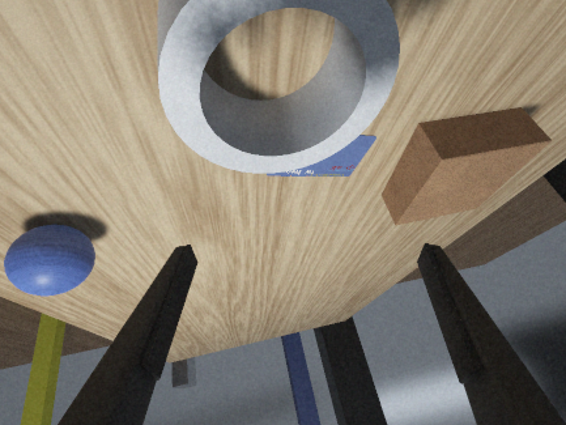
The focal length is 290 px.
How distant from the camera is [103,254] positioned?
12.35 inches

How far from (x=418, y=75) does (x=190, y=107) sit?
0.523 feet

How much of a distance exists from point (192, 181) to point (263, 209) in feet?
0.282

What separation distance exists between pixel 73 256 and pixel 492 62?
1.125ft

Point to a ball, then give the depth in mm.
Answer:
[50, 260], 223 mm

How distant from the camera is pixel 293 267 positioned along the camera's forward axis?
19.06 inches

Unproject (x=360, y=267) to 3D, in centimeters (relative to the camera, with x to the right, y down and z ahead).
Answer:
(15.4, 10.9, 57.4)

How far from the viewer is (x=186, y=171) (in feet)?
0.761

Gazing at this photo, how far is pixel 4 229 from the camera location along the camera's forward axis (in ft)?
0.806

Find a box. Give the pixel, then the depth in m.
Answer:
[460,162], 0.227 m

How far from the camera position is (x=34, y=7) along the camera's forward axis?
0.126m

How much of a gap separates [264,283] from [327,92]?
0.408 meters

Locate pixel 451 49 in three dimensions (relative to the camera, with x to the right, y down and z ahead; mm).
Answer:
(110, -107, 184)

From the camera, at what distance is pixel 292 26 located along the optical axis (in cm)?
15.3

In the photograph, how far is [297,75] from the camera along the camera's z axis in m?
0.178

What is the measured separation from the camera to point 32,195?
219 mm
